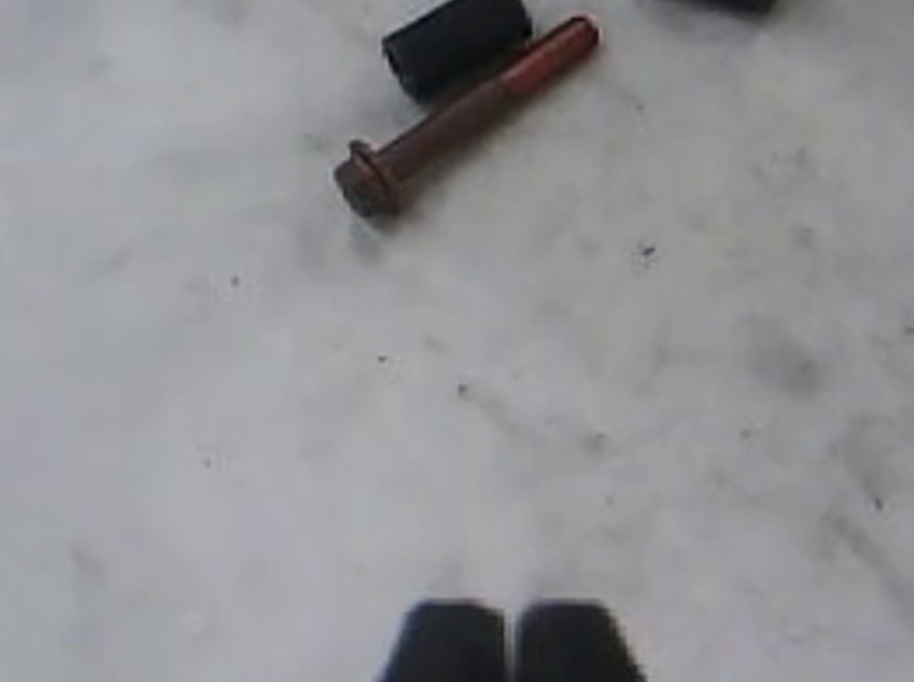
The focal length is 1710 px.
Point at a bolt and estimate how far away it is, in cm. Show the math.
Location: (471, 117)
Edge pixels: (344, 198), (595, 52)
Size in pixels = sqrt((595 - 344)^2 + (198 - 52)^2) = 290 px
True size ≈ 7.3 cm
Depth = focal length * true size / size in pixels = 1710 * 7.3 / 290 = 43.0 cm
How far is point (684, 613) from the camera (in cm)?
36.5
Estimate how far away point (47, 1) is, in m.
0.446
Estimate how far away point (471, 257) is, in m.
0.404
